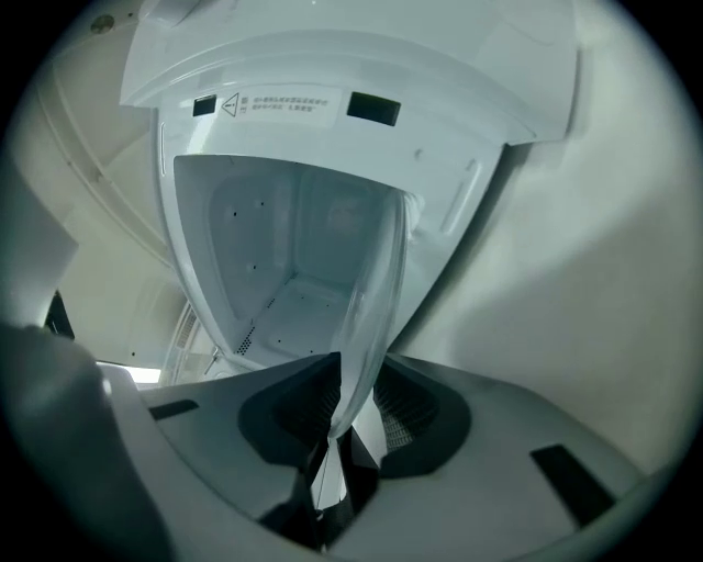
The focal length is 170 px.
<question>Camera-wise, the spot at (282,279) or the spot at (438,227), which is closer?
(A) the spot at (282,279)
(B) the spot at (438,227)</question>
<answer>(B) the spot at (438,227)</answer>
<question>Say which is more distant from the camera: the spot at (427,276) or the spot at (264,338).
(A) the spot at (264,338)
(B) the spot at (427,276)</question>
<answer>(A) the spot at (264,338)</answer>
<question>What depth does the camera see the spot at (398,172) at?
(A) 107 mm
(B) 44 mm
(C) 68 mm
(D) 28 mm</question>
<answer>(C) 68 mm</answer>
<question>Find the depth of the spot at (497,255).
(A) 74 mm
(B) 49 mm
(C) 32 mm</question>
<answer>(A) 74 mm</answer>
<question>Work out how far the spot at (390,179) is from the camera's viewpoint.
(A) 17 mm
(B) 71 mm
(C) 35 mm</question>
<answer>(B) 71 mm</answer>
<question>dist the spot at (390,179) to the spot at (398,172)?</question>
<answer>5 mm</answer>
